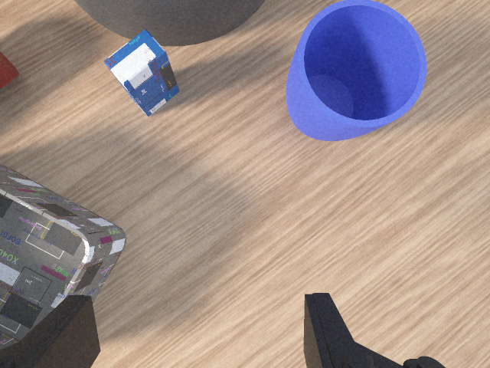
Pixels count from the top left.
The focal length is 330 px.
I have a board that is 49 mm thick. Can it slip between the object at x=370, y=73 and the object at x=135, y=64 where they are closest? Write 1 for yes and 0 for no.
1
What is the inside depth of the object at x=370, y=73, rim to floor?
73 mm.
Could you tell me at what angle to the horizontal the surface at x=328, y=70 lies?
74°.
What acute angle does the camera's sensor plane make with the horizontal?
6°.
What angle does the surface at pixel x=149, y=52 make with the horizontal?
0°.
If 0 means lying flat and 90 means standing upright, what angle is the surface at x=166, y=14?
83°.
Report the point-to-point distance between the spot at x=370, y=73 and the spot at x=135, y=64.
159 mm.
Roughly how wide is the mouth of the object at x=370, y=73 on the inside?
67 mm.
